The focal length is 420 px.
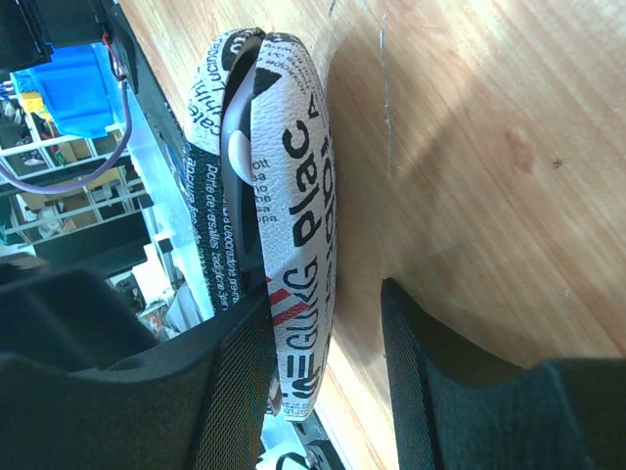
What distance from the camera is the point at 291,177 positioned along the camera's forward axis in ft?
0.33

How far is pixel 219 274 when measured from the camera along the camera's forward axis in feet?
0.40

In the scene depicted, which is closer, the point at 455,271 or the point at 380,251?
the point at 455,271

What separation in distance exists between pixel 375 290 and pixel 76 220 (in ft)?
15.85

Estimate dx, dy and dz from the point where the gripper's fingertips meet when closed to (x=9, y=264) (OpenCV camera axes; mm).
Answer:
(-110, -8, 3)

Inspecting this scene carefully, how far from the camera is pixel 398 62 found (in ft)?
0.34

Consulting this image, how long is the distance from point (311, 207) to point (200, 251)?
0.04m

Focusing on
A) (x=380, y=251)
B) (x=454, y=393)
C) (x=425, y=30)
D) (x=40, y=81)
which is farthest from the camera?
(x=40, y=81)

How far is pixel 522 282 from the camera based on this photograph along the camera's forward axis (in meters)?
0.09

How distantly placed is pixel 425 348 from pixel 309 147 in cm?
5.4

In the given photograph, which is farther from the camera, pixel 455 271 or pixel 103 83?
pixel 103 83

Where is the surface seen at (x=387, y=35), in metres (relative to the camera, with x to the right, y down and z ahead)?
(0.019, -0.050, 0.104)

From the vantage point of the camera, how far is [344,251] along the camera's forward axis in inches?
6.73

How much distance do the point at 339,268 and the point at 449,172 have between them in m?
0.09

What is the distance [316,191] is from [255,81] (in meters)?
0.03

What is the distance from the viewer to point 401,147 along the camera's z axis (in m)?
0.12

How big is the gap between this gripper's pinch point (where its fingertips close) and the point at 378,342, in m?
0.04

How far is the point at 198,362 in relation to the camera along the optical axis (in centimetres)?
7.7

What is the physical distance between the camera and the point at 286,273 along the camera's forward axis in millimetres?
115

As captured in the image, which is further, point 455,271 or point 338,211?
point 338,211

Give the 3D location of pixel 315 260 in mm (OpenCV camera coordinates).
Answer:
(1, 7, 117)

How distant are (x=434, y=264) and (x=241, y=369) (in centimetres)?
6.2

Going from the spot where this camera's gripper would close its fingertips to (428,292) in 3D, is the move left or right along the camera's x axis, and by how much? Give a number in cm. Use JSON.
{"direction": "right", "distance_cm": 3.0}

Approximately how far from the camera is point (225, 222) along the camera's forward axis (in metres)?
0.11

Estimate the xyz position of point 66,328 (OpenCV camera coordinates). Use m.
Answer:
(-0.080, 0.030, 0.143)

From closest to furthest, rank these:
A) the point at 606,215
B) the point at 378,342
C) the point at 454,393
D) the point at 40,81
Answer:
the point at 454,393
the point at 606,215
the point at 378,342
the point at 40,81

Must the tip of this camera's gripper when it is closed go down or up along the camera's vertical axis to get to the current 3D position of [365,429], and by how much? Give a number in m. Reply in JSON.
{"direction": "down", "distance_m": 0.089}
